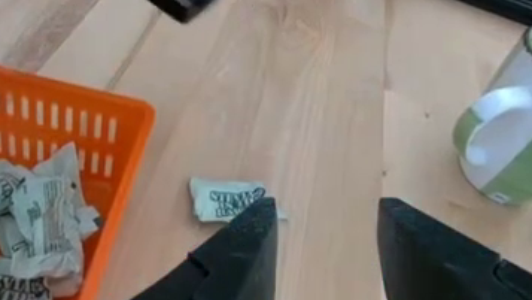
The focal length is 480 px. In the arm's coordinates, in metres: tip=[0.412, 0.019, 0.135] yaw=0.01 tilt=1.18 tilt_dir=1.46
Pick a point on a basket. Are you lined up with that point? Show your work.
Basket: at (29, 114)
Spot straight below the gripper: below the picture
Error right in the picture ≈ -0.109 m
Error up in the picture ≈ 0.108 m
Picture right, in the arm's axes = (cos(yaw), sin(yaw)) = (cos(0.01), sin(0.01)) = (1.000, 0.010)
Picture up, in the arm's axes = (-sin(yaw), cos(yaw)) = (-0.010, 1.000)
Move = error right × picture right + error up × picture up = -0.109 × (1.000, 0.010) + 0.108 × (-0.010, 1.000) = (-0.110, 0.107) m
New position = tip + move = (0.412, 0.019) + (-0.110, 0.107) = (0.302, 0.126) m
Distance to move = √((-0.110)² + 0.107²) = 0.153 m
Lined up (within 0.02 m)? 0.153 ≥ 0.02, so no
